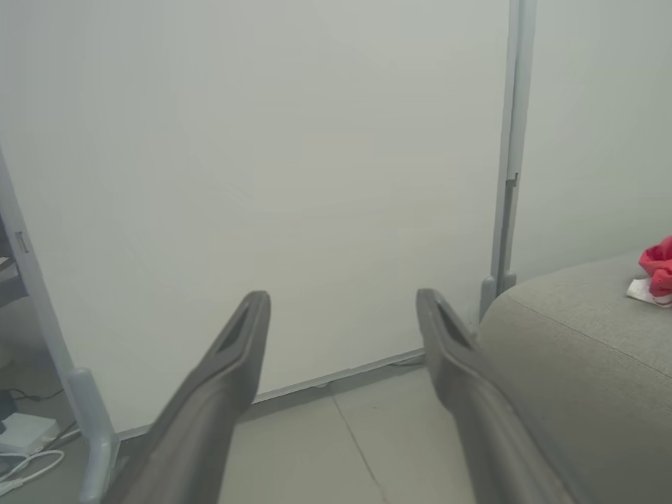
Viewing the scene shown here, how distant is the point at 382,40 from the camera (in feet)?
2.288

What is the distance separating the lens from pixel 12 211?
22.78 inches

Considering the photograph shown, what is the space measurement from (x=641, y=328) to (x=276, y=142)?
0.638m

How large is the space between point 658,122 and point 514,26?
24.14 inches

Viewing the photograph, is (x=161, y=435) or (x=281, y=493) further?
(x=281, y=493)

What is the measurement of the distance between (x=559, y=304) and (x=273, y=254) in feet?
1.706

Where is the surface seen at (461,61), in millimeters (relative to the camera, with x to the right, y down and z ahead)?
(266, -406, 771)

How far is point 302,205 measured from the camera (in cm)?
74.6

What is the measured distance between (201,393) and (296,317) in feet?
2.491

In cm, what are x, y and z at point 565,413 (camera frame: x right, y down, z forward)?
(32.8, 23.2, 51.1)

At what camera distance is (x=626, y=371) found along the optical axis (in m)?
0.439

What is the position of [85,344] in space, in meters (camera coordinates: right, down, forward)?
(-0.459, 0.171, 0.682)

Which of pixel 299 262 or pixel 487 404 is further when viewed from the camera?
pixel 299 262

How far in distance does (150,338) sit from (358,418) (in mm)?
477

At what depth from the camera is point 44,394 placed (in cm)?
108.9

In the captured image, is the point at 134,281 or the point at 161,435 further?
the point at 134,281

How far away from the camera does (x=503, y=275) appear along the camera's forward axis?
1.008 meters

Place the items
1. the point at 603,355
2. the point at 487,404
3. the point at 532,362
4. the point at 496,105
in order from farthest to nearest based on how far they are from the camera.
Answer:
the point at 496,105 > the point at 532,362 > the point at 603,355 > the point at 487,404

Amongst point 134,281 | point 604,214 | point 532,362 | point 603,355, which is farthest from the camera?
point 604,214

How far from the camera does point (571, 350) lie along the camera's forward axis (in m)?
0.509

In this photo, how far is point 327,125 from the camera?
0.711 m

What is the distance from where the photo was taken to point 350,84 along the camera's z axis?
0.704 m

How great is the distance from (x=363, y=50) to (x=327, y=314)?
0.554 meters
